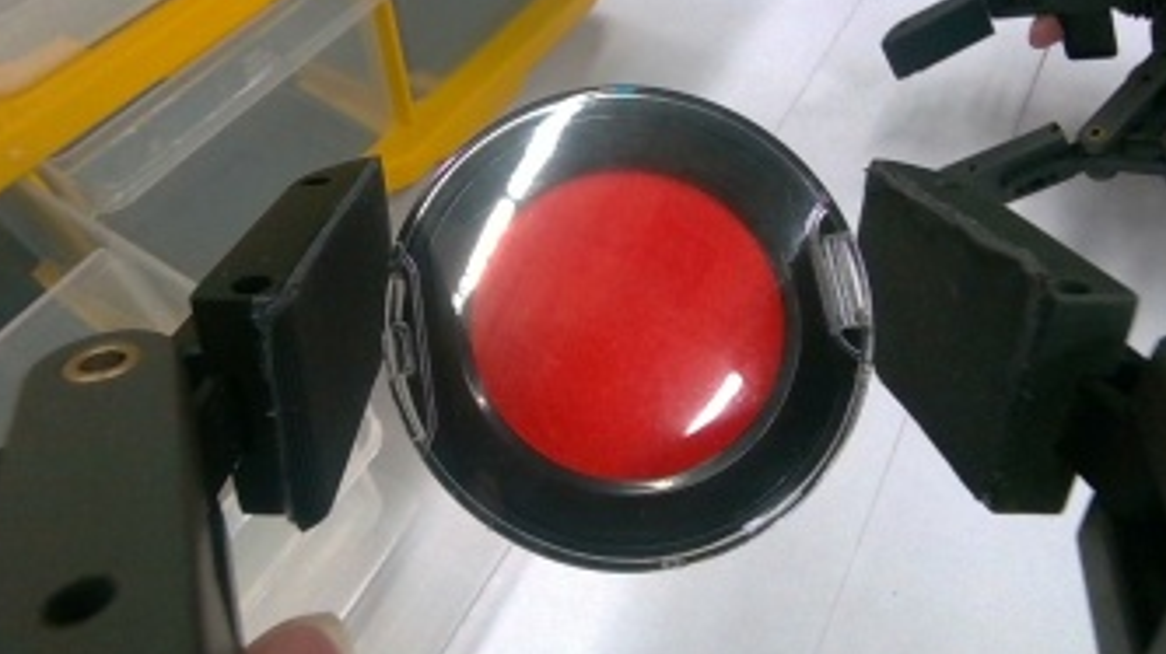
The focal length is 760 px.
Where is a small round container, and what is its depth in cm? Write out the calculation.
Location: (628, 337)
Endpoints: (386, 328), (870, 328)
Size in the image = 870 − 386 = 484 px
Actual size ≈ 5.6 cm
Depth = focal length × actual size ÷ size in the image = 760 × 5.6 ÷ 484 = 8.8 cm
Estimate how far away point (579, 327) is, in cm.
9.0
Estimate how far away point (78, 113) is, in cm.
17.8
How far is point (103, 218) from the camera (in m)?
0.202
